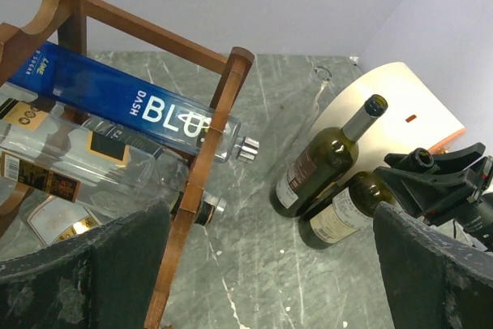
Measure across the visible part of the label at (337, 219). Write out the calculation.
Physical size ≈ 5.8 cm
Opposite edges: (327, 206), (350, 234)
Size in the image = √((350 - 327)² + (234 - 206)²) = 36 px
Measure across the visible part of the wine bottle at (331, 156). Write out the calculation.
Physical size ≈ 6.9 cm
Opposite edges: (313, 138), (346, 171)
Size in the image = √((346 - 313)² + (171 - 138)²) = 47 px
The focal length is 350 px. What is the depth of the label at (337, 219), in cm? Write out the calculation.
Distance from the camera = focal length × physical size / size in the image = 350 × 5.8 / 36 = 56.4 cm
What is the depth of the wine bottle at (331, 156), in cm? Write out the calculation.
Distance from the camera = focal length × physical size / size in the image = 350 × 6.9 / 47 = 51.4 cm
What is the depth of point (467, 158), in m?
0.409
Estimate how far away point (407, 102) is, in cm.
57.3
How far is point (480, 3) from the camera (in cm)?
77.9
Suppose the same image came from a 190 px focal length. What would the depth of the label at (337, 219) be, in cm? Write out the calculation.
Distance from the camera = focal length × physical size / size in the image = 190 × 5.8 / 36 = 30.6 cm
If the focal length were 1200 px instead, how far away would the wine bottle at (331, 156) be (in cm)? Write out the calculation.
Distance from the camera = focal length × physical size / size in the image = 1200 × 6.9 / 47 = 176.2 cm
